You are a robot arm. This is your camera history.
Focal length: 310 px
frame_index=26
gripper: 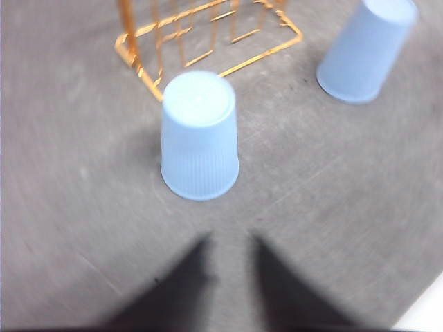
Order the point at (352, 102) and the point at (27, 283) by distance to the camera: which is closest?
the point at (27, 283)

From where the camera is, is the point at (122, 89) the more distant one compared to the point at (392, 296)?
yes

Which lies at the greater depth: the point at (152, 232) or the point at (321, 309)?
the point at (152, 232)

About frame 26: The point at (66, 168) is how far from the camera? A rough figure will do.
34 cm

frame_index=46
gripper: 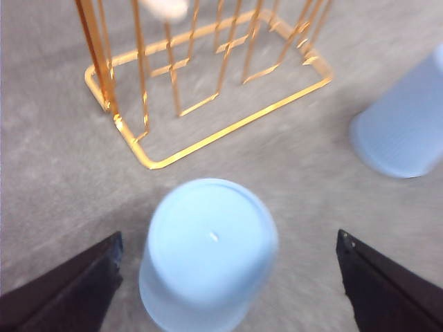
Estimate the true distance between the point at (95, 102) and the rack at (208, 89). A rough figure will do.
11 cm

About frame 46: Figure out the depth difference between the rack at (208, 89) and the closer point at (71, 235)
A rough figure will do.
8 cm

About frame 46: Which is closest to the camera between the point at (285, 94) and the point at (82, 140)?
the point at (82, 140)

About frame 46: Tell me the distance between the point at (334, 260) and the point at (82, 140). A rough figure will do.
24 cm

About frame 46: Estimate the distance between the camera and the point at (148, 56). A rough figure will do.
33 cm

